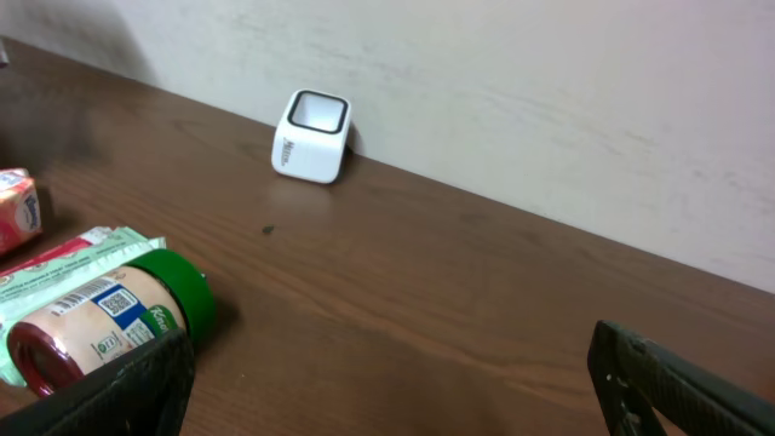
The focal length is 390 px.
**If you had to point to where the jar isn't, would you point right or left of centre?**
Right

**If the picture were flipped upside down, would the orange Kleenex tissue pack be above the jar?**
No

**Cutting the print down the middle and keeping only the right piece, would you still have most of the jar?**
No

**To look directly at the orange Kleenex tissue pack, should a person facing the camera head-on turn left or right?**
Right

